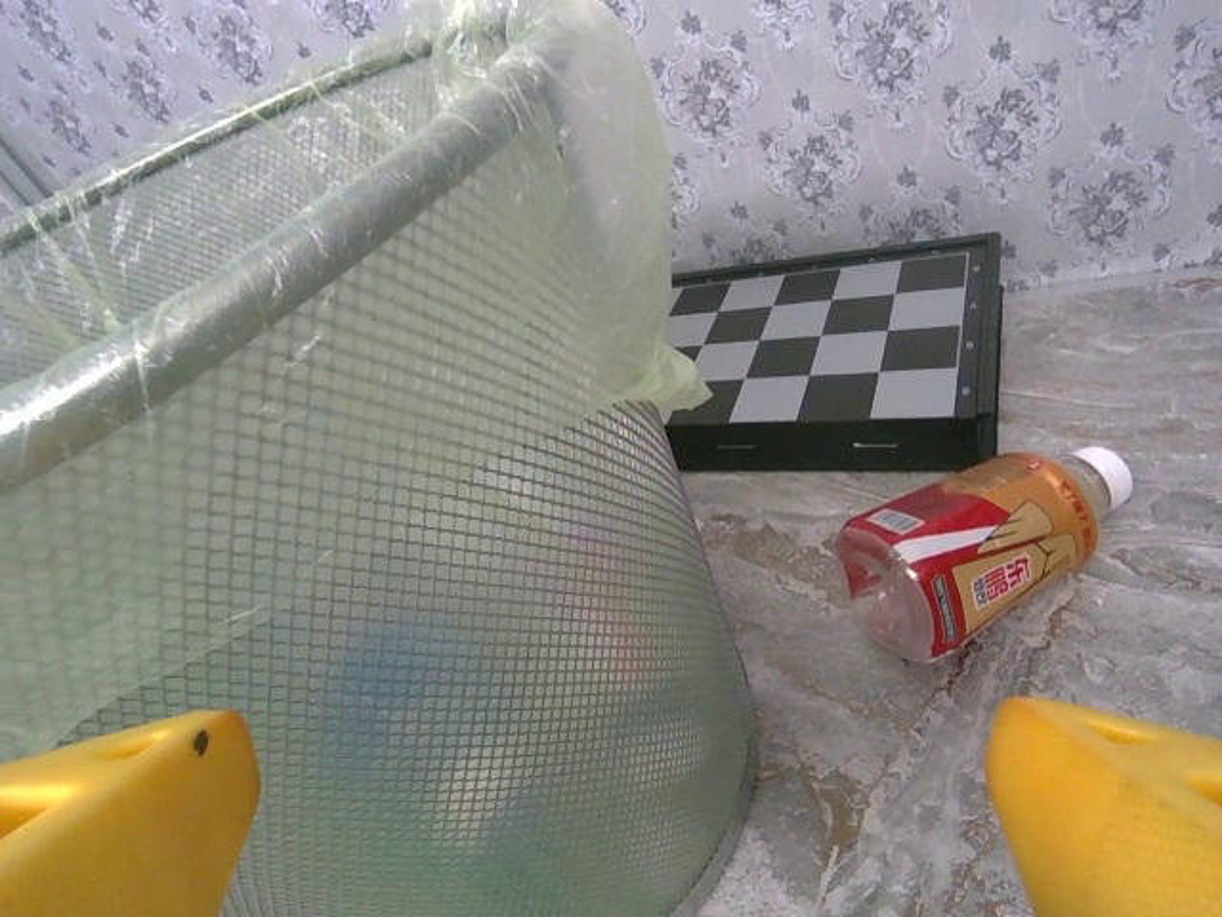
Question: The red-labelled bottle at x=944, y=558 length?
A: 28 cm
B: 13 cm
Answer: B

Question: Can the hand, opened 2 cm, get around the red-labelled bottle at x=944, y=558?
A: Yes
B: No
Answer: B

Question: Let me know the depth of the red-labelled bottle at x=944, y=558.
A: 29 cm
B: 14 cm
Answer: A

